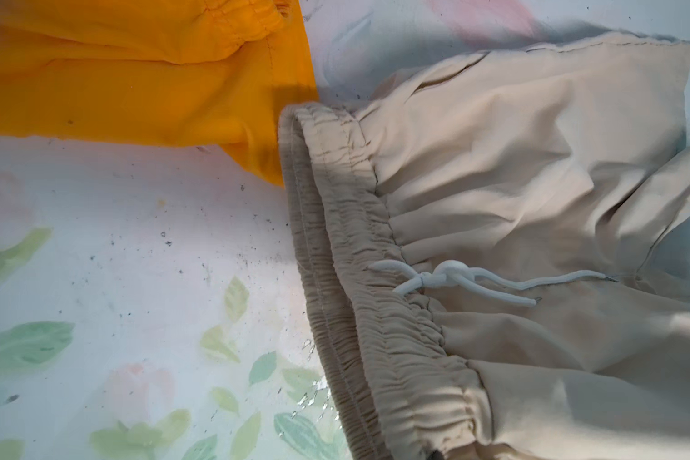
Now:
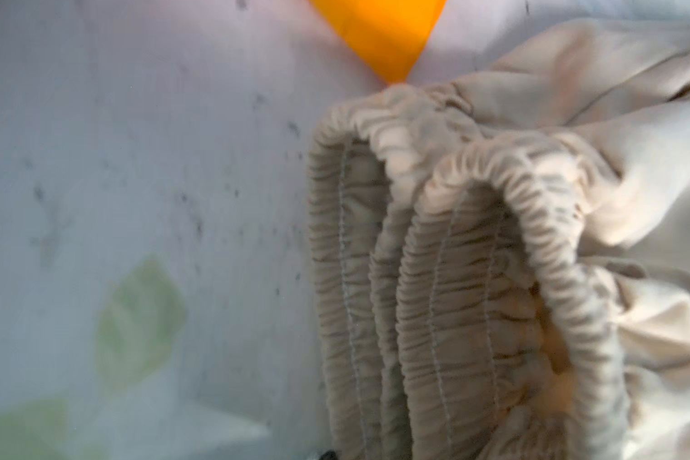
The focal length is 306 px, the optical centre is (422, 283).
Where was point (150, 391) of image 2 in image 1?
[239, 311]
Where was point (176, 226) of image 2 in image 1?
[236, 256]
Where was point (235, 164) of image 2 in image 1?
[248, 231]
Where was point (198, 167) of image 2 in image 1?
[238, 236]
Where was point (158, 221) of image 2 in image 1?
[230, 256]
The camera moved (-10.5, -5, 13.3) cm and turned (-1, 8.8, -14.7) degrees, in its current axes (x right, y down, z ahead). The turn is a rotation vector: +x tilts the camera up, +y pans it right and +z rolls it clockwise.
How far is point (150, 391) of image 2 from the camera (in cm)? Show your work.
Match in image 1: (239, 311)
Lens distortion: small, but non-square pixels can throw off triangulation
Depth by eye ~ 7.7 cm
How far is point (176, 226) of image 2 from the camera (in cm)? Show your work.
Match in image 1: (236, 256)
Lens distortion: small
Without the rotation = (236, 256) rotated by (1, -8.8, 14.7) degrees = (180, 189)
Shift in y = 189 - 226 = -37 px
Pixels from centre = 189 - 283 = -94 px
Depth = (focal length * move down - pixels from centre * move ahead) / shift = (306 * (-5) - (-94) * 13.3) / (-37) = (-1530 - (-1250.2)) / (-37) = -279.8 / (-37) = 7.6 cm
